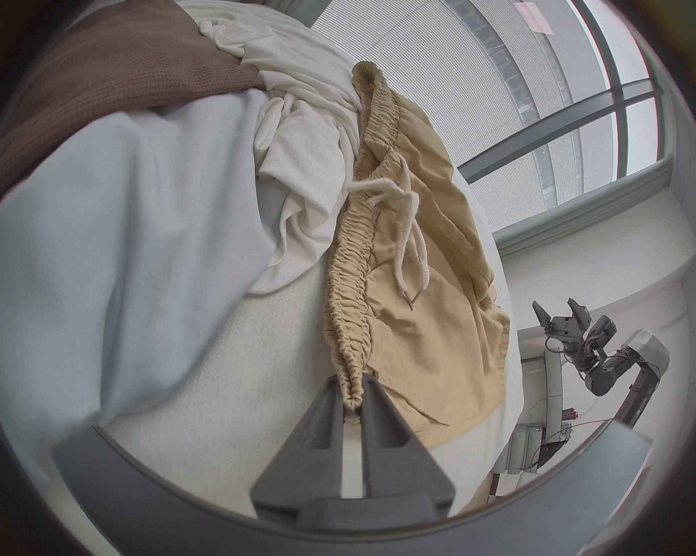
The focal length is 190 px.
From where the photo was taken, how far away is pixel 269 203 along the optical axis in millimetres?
81

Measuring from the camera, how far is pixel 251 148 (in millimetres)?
72

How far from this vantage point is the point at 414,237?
142mm

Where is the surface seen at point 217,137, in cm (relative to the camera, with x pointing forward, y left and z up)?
(6.2, 5.9, 6.5)

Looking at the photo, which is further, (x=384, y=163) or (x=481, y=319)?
(x=481, y=319)

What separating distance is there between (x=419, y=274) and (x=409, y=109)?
168 millimetres

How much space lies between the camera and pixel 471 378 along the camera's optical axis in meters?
0.197

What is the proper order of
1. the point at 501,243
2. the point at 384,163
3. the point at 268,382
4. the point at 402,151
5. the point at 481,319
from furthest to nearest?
the point at 501,243
the point at 481,319
the point at 402,151
the point at 384,163
the point at 268,382

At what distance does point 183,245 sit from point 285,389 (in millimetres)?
73

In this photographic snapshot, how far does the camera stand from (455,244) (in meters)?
0.178

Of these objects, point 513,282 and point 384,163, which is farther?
point 513,282

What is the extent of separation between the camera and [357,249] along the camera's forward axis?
0.384ft

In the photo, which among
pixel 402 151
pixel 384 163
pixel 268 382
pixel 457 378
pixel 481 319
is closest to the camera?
pixel 268 382

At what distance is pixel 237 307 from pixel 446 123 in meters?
1.428

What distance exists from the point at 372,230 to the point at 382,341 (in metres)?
0.073

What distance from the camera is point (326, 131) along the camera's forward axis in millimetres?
98

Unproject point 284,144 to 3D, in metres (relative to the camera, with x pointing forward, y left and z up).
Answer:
(0.078, 0.031, 0.066)

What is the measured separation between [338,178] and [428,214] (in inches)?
4.11

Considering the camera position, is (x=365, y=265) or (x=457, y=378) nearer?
(x=365, y=265)

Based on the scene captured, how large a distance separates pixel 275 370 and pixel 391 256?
4.12 inches

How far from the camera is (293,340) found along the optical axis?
8.9 cm

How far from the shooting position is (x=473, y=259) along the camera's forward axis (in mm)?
181

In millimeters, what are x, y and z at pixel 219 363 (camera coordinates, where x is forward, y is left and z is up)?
(64, 53, -35)
